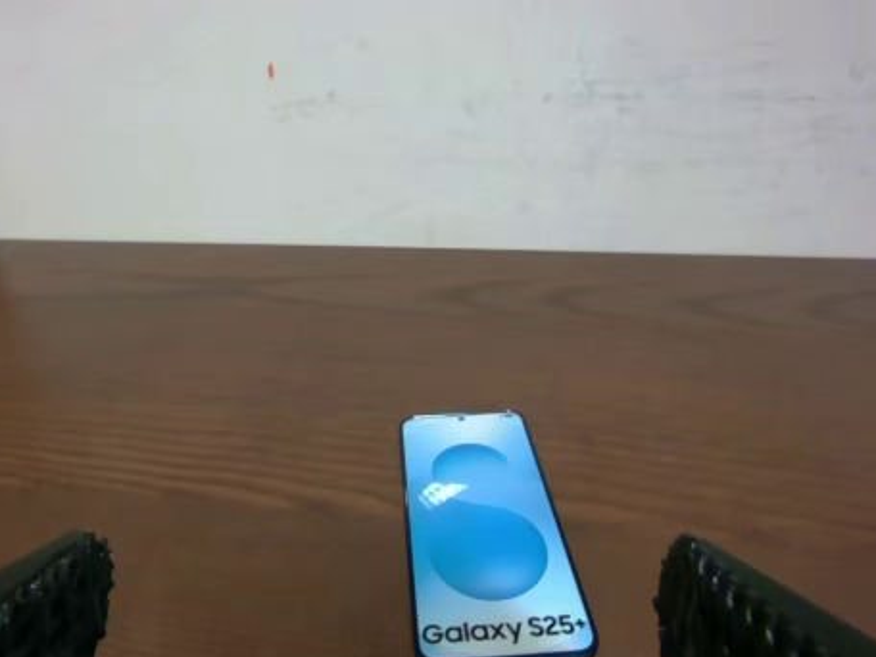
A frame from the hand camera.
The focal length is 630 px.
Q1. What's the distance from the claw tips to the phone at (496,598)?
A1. 0.196 m away.

